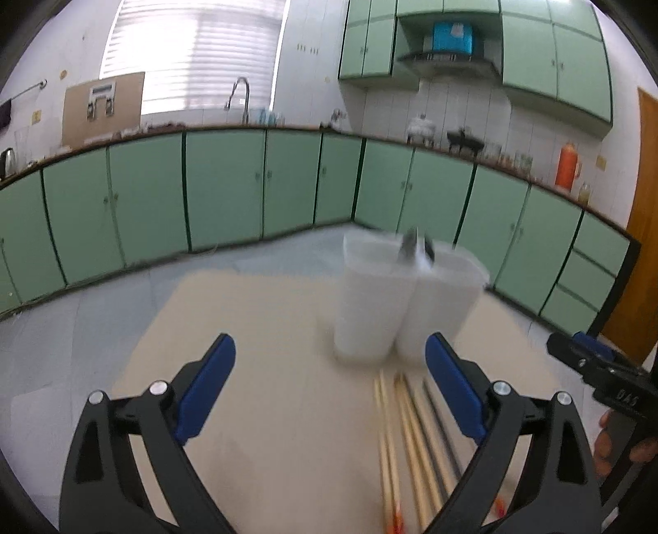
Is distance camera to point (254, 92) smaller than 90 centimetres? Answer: no
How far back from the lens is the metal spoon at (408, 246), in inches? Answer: 10 inches
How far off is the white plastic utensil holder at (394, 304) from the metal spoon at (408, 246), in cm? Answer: 7 centimetres
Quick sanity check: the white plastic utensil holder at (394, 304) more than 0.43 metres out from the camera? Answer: no
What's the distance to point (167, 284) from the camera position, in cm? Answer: 113 centimetres
